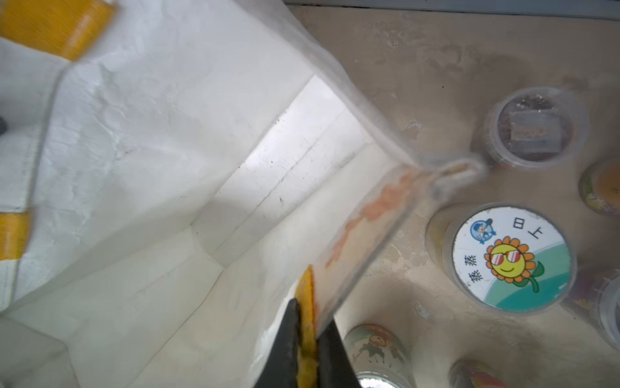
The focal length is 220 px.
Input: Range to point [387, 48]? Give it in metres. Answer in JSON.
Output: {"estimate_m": 0.300}
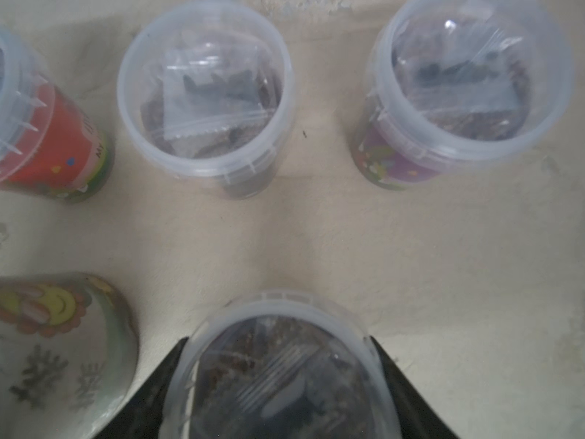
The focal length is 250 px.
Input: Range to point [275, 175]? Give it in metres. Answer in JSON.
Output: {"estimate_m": 0.152}
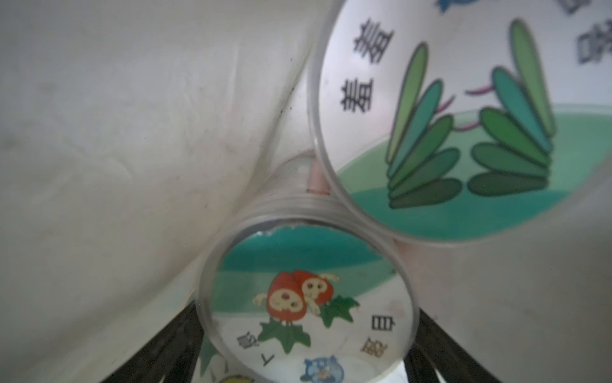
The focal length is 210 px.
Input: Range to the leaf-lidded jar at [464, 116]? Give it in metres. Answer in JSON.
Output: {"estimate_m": 0.054}
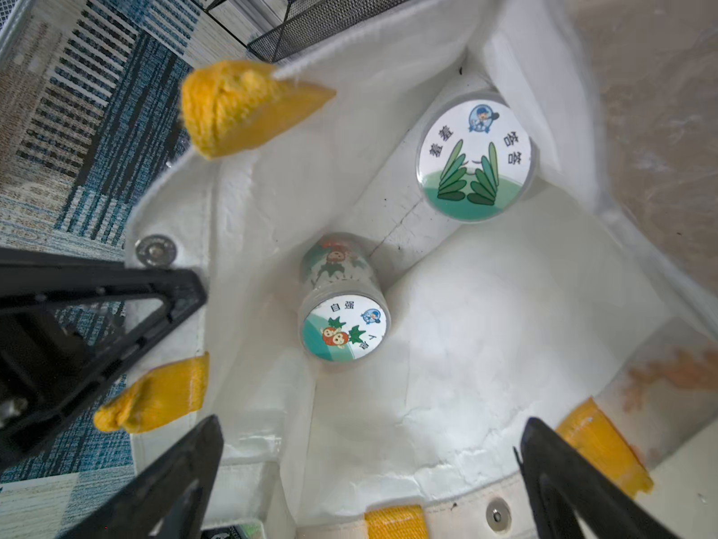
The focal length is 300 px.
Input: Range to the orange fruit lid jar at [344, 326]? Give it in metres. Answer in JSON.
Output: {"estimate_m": 0.269}
